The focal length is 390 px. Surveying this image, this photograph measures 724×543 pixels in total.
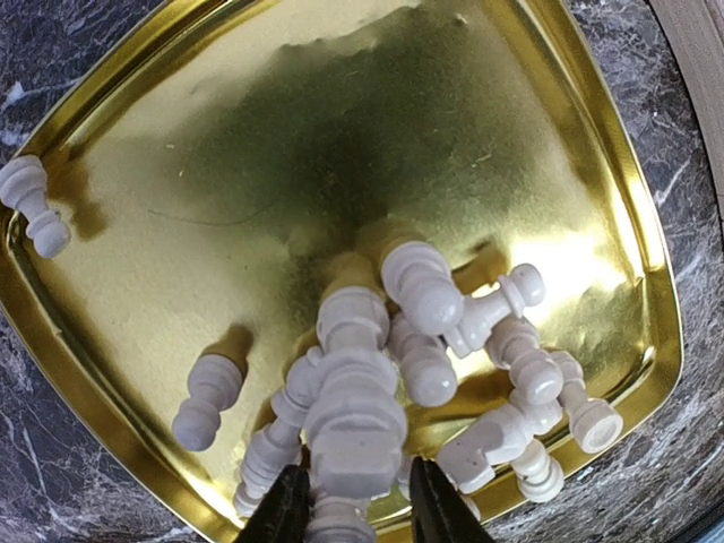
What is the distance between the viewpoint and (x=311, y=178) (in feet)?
0.298

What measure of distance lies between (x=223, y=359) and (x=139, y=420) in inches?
1.80

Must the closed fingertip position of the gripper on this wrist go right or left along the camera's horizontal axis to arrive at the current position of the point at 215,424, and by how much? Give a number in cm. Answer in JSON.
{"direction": "left", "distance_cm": 3.7}

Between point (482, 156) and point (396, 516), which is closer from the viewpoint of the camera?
point (482, 156)

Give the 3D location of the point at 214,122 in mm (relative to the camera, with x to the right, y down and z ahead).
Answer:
(-34, -37, 86)

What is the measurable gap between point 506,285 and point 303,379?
0.052 metres

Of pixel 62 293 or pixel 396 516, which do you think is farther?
pixel 396 516

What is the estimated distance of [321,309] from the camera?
8.9cm

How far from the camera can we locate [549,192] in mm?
93

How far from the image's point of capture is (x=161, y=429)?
0.365 ft

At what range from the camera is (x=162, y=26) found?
77 millimetres

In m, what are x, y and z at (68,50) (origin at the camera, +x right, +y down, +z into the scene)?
(-0.083, -0.065, 0.079)

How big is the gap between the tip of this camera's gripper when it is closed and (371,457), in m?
0.045

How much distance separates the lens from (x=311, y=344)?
0.103m

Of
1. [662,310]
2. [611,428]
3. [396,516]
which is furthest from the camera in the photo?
[396,516]

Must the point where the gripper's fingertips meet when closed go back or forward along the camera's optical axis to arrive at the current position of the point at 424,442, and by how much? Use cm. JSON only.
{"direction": "forward", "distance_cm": 2.0}

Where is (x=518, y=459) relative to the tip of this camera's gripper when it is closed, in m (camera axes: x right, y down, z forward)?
(0.045, -0.001, 0.003)

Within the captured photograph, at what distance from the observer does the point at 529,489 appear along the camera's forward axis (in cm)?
10.0

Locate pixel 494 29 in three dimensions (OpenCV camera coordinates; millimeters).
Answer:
(36, -61, 81)

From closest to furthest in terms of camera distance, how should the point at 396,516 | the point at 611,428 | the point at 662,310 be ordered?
the point at 611,428
the point at 662,310
the point at 396,516

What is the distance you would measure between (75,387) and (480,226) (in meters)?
0.135

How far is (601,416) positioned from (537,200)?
0.059 meters

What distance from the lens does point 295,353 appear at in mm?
104

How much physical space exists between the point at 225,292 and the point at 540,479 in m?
0.107

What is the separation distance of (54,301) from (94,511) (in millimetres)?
108

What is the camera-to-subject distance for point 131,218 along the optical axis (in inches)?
3.62
